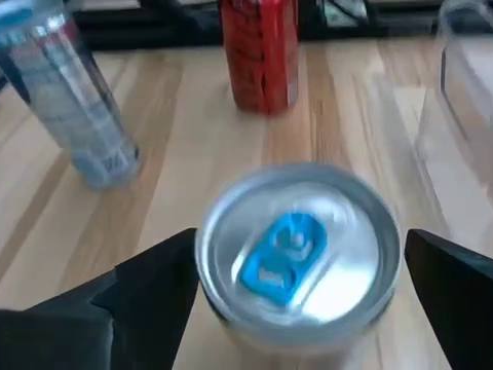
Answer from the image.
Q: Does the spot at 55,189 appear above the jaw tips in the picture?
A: Yes
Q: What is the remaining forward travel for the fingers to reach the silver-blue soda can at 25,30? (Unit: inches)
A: 4.5 inches
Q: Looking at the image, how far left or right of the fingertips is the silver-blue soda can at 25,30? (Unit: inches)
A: Left 6.1 inches
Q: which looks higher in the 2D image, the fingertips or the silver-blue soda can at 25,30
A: The silver-blue soda can at 25,30
